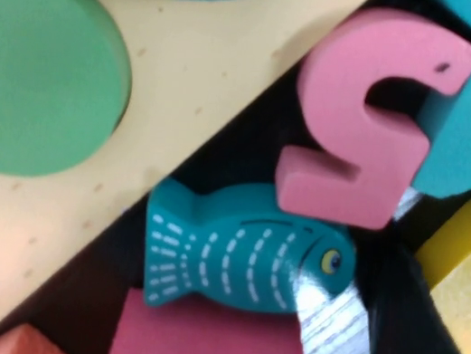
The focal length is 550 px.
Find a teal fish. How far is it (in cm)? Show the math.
Pixel: (224, 244)
Opposite edges: (146, 241), (355, 253)
Span in the image = sqrt((355 - 146)^2 + (253 - 241)^2) = 209 px
Actual span: about 3.8 cm
Distance = focal length * actual span / span in the image = 550 * 3.8 / 209 = 10.0 cm
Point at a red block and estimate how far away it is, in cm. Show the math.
Pixel: (196, 330)
Opposite edges: (118, 325), (299, 325)
Span in the image = 299 - 118 = 181 px
Actual span: about 3.6 cm
Distance = focal length * actual span / span in the image = 550 * 3.6 / 181 = 10.9 cm
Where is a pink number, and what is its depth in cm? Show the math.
Pixel: (353, 185)
Opposite edges: (306, 215), (417, 15)
Span in the image = sqrt((417 - 306)^2 + (215 - 15)^2) = 229 px
Actual span: about 3.9 cm
Distance = focal length * actual span / span in the image = 550 * 3.9 / 229 = 9.4 cm
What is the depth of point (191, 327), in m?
0.11
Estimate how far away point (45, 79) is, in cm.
8.4
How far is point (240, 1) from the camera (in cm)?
8.6
